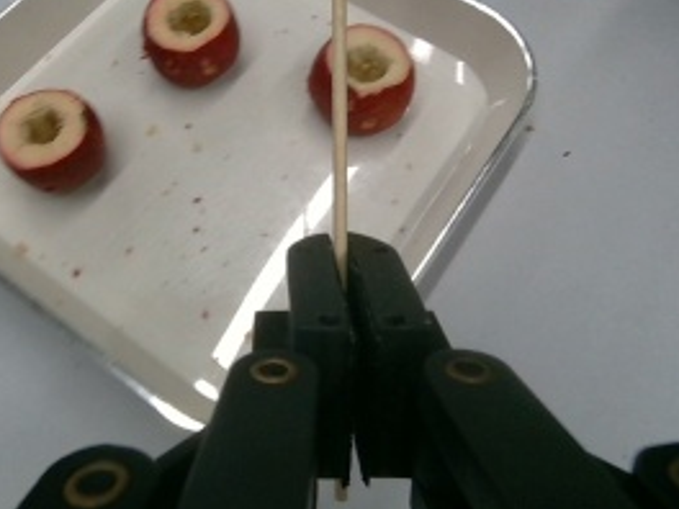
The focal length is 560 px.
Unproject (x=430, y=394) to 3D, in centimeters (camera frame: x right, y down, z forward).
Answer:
(1.1, 1.7, 6.9)

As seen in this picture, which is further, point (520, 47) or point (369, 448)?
point (520, 47)

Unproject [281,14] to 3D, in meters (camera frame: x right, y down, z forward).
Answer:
(-0.020, -0.083, 0.191)

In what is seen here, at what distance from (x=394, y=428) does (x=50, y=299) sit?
0.11m

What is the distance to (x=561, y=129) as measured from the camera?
0.608ft

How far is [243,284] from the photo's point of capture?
0.504 feet

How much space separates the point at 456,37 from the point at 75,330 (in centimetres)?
14.6

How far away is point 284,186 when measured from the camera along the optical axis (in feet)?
0.55

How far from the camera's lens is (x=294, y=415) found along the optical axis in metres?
0.06

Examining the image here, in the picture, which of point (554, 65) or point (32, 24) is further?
point (554, 65)

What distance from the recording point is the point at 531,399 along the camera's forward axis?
66mm

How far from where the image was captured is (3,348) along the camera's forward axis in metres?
0.14

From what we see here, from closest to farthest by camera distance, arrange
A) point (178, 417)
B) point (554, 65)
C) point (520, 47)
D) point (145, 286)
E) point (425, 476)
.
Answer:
point (425, 476) < point (178, 417) < point (145, 286) < point (520, 47) < point (554, 65)

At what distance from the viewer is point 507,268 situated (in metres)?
0.17

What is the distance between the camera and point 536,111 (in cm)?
18.7

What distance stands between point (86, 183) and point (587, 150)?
0.15 meters

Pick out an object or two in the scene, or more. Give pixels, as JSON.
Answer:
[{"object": "thin wooden skewer", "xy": [340, 96]}]

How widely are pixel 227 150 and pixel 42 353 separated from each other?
0.259ft
